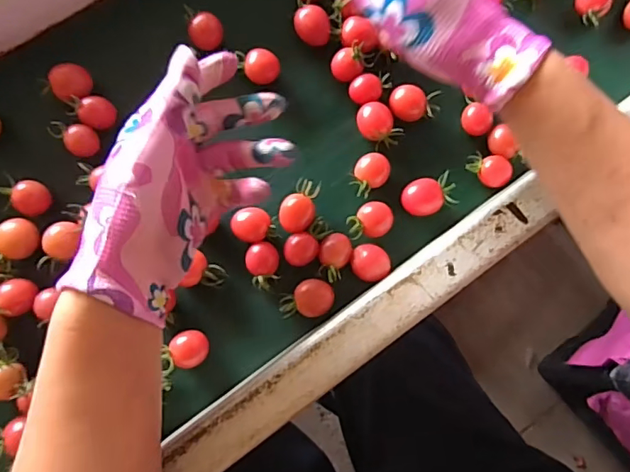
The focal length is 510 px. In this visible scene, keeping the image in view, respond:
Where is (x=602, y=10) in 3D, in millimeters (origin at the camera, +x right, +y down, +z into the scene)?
(235, -184, 408)

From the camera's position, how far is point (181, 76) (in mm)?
258

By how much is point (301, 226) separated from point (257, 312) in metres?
0.07

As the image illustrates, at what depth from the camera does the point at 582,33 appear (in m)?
0.43

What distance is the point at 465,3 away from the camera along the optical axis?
10.67 inches

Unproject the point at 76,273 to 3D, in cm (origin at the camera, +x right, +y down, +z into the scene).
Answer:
(-11.8, 1.9, 25.4)

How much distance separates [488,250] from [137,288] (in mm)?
220

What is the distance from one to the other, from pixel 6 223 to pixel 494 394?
79.6 cm

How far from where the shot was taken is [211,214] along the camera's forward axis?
32.7cm

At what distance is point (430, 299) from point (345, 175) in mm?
119

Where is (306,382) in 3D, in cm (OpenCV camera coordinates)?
(-0.5, 9.1, 31.5)

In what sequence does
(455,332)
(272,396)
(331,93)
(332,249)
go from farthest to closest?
(455,332) → (331,93) → (332,249) → (272,396)

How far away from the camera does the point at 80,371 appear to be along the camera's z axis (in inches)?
9.86

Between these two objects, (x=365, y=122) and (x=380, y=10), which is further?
(x=365, y=122)

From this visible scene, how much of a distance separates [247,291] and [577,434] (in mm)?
786

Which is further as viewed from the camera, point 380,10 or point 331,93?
point 331,93

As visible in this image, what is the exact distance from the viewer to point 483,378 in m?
0.88

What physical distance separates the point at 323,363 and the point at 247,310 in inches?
3.31

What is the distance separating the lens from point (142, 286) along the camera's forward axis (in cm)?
26.7

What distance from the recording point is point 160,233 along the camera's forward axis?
0.853 ft

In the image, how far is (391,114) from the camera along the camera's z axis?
383 mm

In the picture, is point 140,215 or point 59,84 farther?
point 59,84

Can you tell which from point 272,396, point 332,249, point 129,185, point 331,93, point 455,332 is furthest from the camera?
point 455,332
